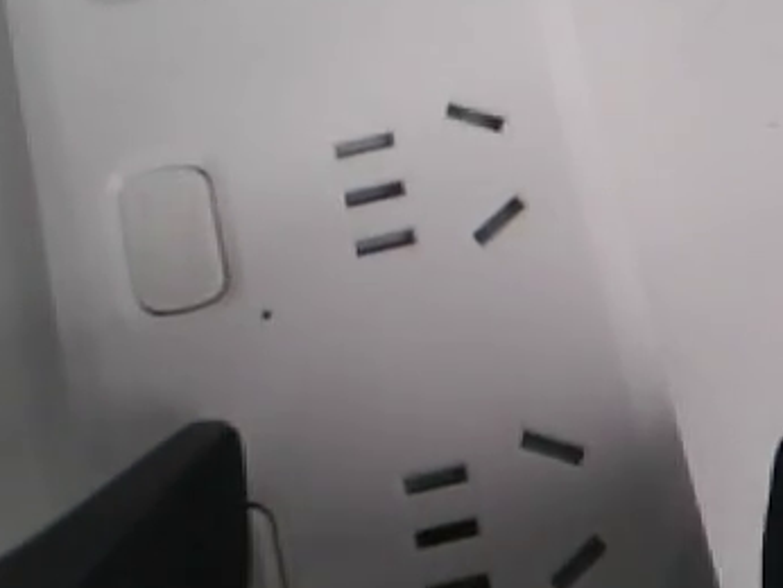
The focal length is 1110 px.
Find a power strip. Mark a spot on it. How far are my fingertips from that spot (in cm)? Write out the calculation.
Where the fingertips would meet: at (505, 564), depth ≈ 12.0 cm
Power strip: at (320, 240), depth ≈ 13.8 cm
Ahead = object depth - fingertip depth = 13.8 - 12.0 = 1.8 cm
Right of the fingertips ≈ -2.3 cm
Down from the fingertips ≈ -3.5 cm
Total distance = √(ahead² + right² + down²) = √(1.8² + (-2.3)² + (-3.5)²) = 4.6 cm
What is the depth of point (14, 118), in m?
0.168
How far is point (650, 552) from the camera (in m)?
0.131
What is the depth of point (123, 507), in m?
0.095
